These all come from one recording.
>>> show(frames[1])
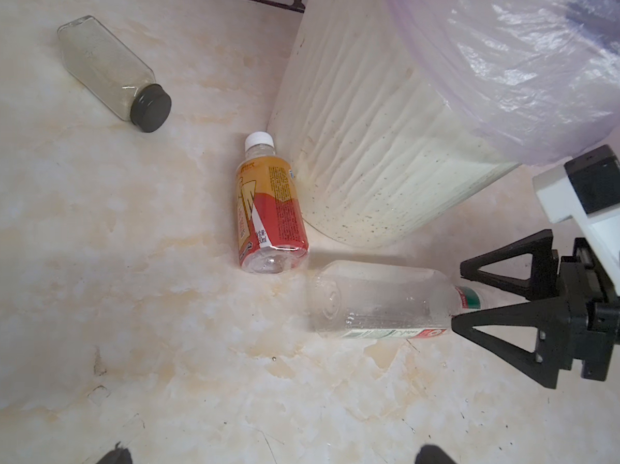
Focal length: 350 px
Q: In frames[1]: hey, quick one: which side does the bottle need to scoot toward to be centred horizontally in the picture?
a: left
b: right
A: b
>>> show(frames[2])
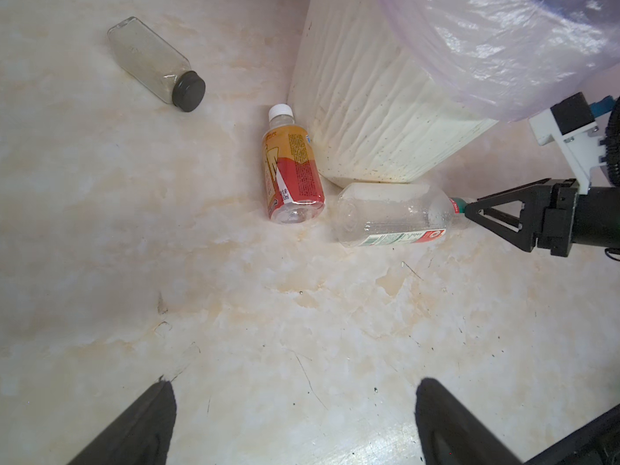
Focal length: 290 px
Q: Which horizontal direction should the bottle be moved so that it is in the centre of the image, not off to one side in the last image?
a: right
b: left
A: a
